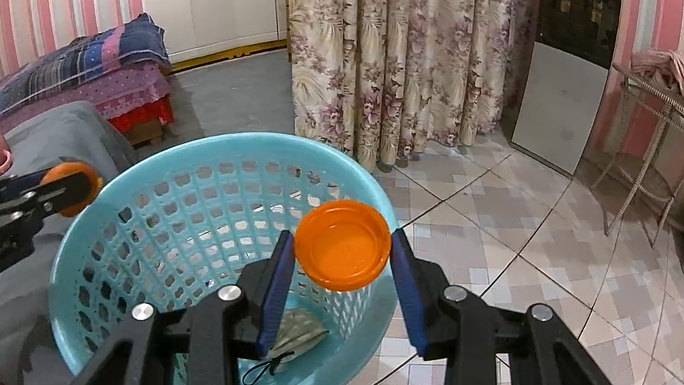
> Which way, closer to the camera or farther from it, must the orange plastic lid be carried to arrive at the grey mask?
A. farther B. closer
A.
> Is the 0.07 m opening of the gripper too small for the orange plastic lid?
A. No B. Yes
A.
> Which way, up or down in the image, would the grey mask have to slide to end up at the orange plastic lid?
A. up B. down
A.
